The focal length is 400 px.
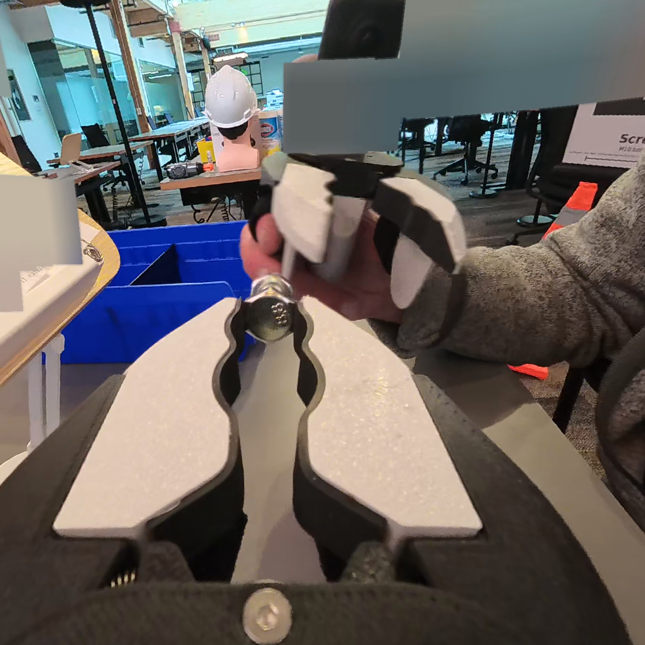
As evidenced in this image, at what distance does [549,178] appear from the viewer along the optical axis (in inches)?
29.42

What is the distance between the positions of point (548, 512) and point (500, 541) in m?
0.01

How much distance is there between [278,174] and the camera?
0.20 m

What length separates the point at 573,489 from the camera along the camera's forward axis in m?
0.29

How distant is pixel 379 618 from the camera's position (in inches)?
1.92

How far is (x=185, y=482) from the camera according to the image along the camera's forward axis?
65 mm

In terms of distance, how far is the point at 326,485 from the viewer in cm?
6.9

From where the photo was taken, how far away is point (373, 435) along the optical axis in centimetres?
7.9

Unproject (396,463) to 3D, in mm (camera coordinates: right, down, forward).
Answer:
(12, 26, 74)

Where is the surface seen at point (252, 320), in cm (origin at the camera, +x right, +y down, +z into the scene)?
(-2.5, 0.0, 13.2)

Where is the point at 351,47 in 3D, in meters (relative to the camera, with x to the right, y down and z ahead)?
(0.013, -0.152, 0.232)

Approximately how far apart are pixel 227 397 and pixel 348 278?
0.632ft

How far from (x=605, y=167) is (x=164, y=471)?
80.9cm

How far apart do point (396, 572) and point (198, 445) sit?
39 mm

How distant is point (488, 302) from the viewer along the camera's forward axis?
0.36m

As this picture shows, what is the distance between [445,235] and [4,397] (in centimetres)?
46.7

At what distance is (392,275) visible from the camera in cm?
23.6
